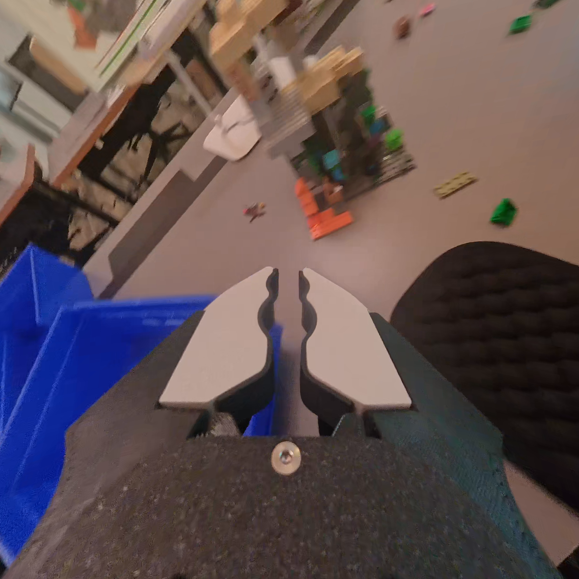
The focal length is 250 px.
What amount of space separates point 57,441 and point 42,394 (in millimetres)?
63

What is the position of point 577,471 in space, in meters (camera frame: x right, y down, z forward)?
(0.153, 0.096, 0.130)

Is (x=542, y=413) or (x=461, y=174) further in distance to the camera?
(x=461, y=174)

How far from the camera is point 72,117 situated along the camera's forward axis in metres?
1.622

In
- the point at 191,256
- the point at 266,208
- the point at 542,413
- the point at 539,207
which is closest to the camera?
the point at 542,413

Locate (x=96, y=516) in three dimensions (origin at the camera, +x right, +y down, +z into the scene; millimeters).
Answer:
(-32, 38, 41)

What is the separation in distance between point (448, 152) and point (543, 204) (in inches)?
3.91

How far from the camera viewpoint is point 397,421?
6.0 cm

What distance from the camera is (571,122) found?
20.7 cm

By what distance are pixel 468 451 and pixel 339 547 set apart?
36 mm

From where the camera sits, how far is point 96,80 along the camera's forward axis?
12.60 inches

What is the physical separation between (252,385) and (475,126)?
0.329 m

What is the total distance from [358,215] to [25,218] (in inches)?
72.01

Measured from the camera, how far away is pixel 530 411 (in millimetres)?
146

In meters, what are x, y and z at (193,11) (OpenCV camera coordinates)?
(-0.129, -0.374, 0.329)

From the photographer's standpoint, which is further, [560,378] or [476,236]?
[476,236]

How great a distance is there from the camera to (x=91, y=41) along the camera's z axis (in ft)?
1.004

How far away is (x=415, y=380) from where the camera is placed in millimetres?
69

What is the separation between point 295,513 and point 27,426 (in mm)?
409

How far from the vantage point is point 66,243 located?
1.742 m

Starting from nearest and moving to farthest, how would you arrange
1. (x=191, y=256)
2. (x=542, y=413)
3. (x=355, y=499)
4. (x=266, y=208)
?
(x=355, y=499) < (x=542, y=413) < (x=266, y=208) < (x=191, y=256)

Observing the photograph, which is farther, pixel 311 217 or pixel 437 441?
pixel 311 217

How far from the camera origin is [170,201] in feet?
1.649
